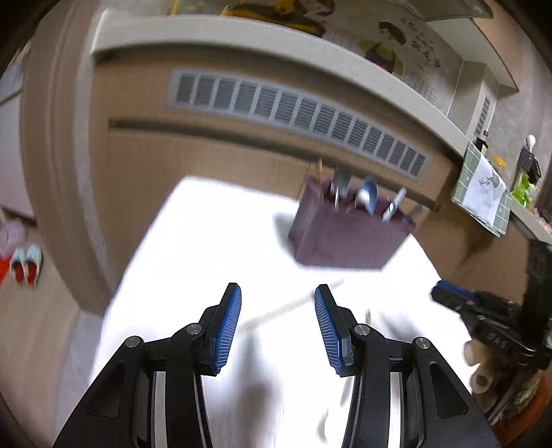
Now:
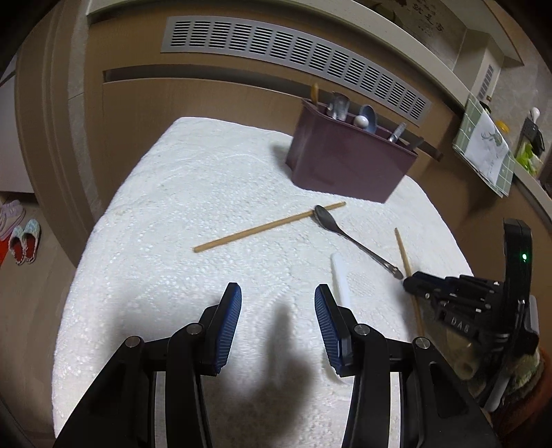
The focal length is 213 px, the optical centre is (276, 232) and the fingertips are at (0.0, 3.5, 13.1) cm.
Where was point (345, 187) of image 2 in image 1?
[345, 260]
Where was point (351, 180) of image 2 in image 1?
[351, 253]
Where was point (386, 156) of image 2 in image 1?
[385, 232]
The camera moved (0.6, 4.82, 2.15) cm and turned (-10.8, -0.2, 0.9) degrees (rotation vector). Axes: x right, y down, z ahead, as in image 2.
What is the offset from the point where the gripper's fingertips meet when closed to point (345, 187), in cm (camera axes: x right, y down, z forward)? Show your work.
In image 1: (345, 260)
Lens distortion: too large to triangulate
Estimated depth ≈ 29.0 cm
Right of the camera ≈ 9.9 cm
Down from the camera ≈ -6.5 cm
From the fingertips = (right, down, depth) − fingertips = (9.9, -6.5, 29.0) − (0.0, 3.5, 13.1) = (9.9, -10.0, 15.9) cm
Between the fingers? no
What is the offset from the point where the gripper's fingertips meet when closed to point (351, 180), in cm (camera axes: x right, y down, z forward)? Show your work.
In image 1: (351, 253)
Lens distortion: too large to triangulate
Estimated depth ≈ 28.1 cm
Right of the camera ≈ 10.5 cm
Down from the camera ≈ -7.4 cm
From the fingertips = (right, down, depth) − fingertips = (10.5, -7.4, 28.1) − (0.0, 3.5, 13.1) = (10.5, -10.9, 15.0) cm
Between the fingers? no
